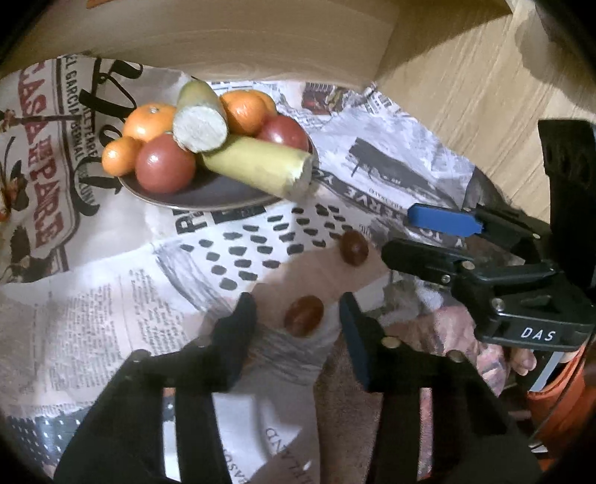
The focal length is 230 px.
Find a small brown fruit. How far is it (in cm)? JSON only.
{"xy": [304, 315], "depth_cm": 11.5}
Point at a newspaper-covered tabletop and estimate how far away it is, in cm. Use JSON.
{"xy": [112, 283], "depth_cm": 11.0}
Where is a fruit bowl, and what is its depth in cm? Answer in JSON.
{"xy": [209, 194], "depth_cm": 15.9}
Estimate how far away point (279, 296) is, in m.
0.13
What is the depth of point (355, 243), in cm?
15.0
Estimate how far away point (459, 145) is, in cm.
27.0
